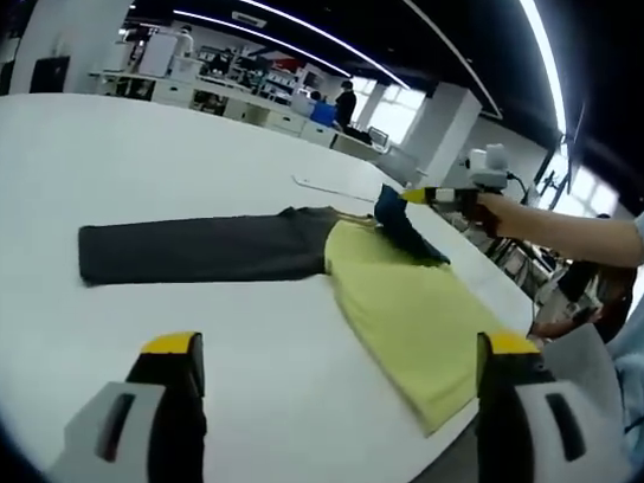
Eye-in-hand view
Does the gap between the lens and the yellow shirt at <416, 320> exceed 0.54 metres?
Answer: No.
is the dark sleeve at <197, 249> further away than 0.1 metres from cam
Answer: Yes.
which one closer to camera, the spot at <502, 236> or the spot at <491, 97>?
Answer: The spot at <502, 236>.
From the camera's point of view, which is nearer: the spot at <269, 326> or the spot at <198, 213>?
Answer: The spot at <269, 326> is in front.
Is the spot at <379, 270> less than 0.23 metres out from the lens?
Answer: No.
